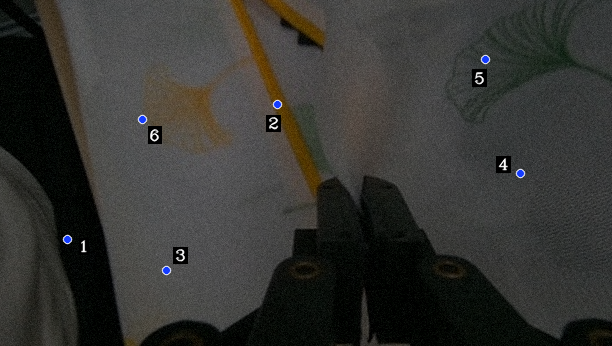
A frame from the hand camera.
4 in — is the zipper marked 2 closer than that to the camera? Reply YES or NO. NO.
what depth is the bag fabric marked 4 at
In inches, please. Roughly 6.5 in.
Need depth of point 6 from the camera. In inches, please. Roughly 7.1 in.
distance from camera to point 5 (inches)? Roughly 7.6 in.
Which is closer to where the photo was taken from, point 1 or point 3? Point 3.
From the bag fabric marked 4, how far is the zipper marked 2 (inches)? Roughly 4.6 in.
